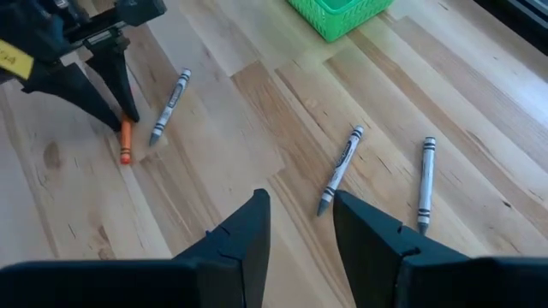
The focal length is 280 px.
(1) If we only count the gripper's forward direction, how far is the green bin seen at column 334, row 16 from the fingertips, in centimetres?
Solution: Looks like 18.6 cm.
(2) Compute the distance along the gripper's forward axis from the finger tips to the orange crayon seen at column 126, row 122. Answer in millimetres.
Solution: That'd be 181 mm.
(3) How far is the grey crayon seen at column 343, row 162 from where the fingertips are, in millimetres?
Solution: My estimate: 152 mm.
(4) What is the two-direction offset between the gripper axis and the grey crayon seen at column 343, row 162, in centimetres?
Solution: It's 4.8 cm right and 4.1 cm down in the gripper's frame.
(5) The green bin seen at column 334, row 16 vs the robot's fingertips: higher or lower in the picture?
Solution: The green bin seen at column 334, row 16 is higher in the picture.
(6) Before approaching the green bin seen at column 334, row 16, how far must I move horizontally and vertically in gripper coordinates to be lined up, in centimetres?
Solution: Aligning the claw with the green bin seen at column 334, row 16 in the gripper frame takes 4.0 cm right and 8.4 cm up.
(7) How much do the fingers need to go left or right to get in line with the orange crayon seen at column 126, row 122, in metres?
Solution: Close to 0.168 m left.
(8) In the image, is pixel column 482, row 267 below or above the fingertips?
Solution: In the image, pixel column 482, row 267 is below the fingertips.
